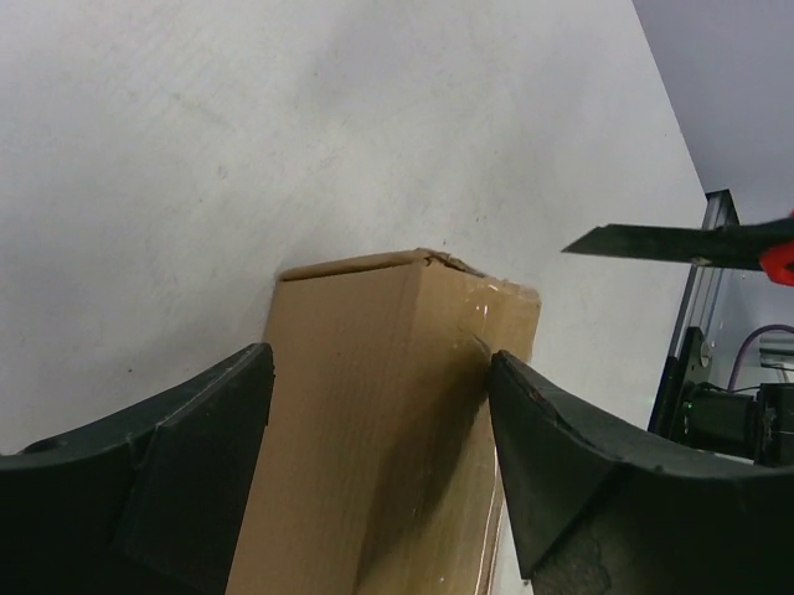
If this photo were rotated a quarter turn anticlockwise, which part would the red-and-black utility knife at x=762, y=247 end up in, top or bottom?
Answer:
Top.
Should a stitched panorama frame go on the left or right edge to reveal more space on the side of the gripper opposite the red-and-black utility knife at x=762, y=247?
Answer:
Left.
